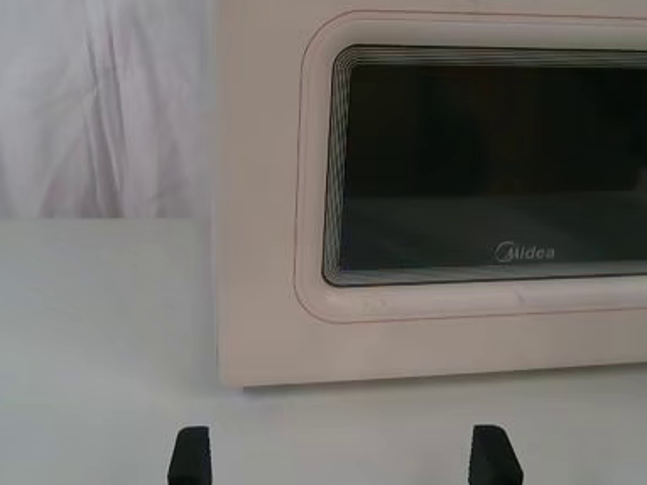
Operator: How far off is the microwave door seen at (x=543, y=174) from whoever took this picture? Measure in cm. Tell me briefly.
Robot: Roughly 35.6cm from the viewpoint.
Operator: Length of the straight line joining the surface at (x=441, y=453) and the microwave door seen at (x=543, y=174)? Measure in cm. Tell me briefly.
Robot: Close to 15.6cm.
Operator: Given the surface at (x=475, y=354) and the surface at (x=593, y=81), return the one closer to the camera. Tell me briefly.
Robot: the surface at (x=593, y=81)
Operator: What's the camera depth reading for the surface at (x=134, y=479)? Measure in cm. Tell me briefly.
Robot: I'd say 33.2cm.
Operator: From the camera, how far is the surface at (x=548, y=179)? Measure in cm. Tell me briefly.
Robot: Roughly 35.8cm from the viewpoint.
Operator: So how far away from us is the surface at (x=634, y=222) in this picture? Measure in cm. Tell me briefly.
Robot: Estimated at 37.9cm.
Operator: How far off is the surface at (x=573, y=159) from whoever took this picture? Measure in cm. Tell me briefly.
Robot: About 35.5cm from the camera.
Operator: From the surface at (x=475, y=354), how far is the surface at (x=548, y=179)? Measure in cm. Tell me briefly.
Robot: Best guess: 10.7cm.
